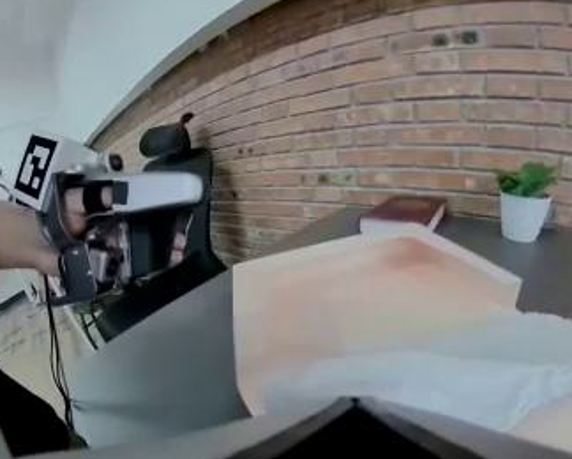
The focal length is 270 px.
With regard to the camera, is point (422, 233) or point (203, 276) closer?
point (422, 233)

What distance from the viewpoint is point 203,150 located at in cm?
116.8

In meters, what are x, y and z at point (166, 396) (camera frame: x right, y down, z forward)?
(-0.158, 0.196, 0.292)

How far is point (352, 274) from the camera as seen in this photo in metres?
0.406

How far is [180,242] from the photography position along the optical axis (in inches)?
10.58

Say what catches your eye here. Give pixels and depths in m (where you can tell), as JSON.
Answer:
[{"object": "sheet", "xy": [463, 353]}, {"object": "small potted plant", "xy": [525, 202], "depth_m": 0.382}, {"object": "folder", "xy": [359, 290], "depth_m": 0.364}]

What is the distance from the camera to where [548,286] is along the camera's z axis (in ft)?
0.906

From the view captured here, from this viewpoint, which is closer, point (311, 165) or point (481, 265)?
point (481, 265)

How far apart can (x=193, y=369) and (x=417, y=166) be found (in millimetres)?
688

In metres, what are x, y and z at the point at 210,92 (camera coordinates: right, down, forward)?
(-0.348, -0.601, 1.171)

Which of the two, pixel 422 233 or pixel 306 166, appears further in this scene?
pixel 306 166

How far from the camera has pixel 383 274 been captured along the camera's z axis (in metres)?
0.392

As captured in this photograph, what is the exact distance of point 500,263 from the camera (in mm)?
371

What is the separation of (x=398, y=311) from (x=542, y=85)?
0.611 metres

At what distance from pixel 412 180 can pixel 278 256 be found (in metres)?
0.486

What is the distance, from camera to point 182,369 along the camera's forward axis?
0.330 meters

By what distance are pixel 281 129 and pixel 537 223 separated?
0.844 meters

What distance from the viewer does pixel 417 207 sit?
1.943ft
